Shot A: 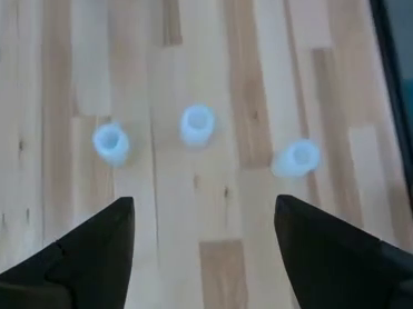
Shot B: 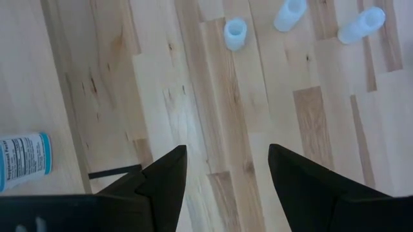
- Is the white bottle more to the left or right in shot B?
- Right.
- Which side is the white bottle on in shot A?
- Left.
